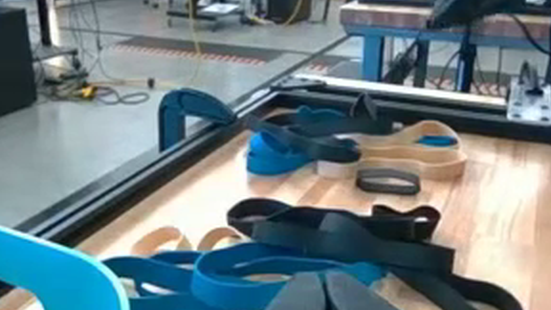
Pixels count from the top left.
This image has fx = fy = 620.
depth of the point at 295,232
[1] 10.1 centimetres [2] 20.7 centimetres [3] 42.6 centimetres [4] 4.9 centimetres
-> 3
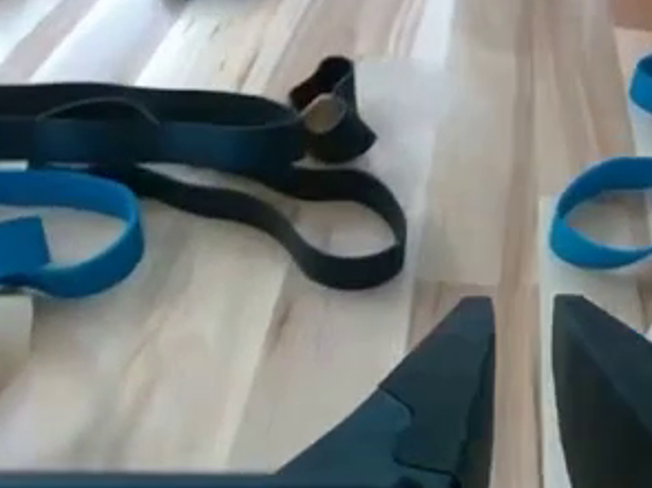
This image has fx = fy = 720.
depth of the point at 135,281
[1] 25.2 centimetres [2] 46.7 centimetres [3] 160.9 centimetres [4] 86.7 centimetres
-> 1
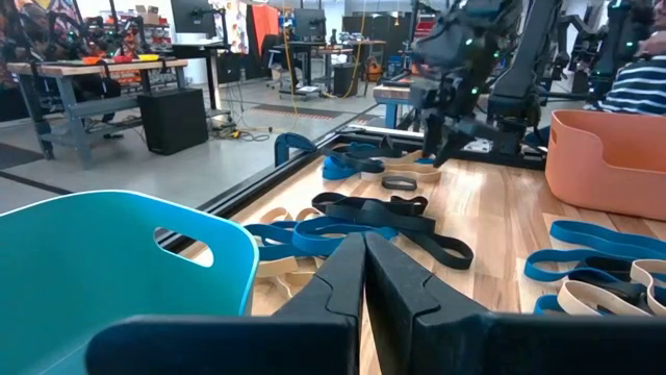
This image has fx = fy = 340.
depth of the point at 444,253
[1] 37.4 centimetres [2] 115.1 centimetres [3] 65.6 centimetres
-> 1
